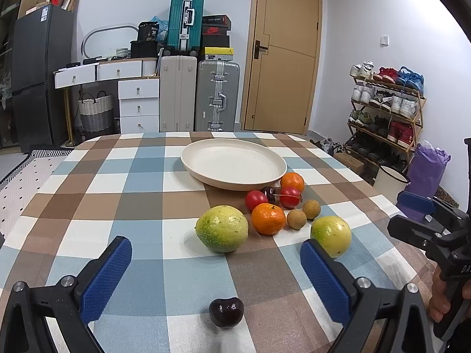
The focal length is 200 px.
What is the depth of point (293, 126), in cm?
258.6
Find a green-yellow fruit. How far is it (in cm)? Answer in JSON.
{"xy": [223, 229], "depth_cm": 21.3}
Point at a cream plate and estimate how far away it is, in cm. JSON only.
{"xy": [234, 165], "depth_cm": 44.7}
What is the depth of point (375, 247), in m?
0.243
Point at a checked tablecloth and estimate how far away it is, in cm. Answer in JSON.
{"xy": [142, 223], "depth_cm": 27.0}
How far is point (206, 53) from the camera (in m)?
1.576
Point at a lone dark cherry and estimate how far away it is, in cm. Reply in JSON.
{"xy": [226, 311], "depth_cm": 14.7}
